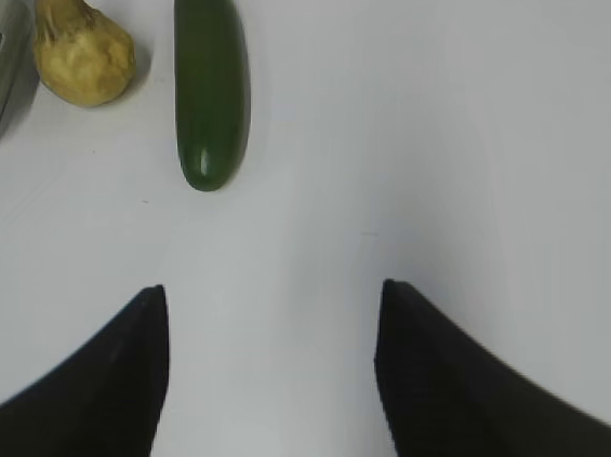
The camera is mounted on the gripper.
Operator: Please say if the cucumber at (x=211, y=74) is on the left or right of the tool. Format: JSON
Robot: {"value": "left"}
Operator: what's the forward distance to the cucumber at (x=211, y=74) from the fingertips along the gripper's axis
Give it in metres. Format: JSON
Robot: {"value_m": 0.26}
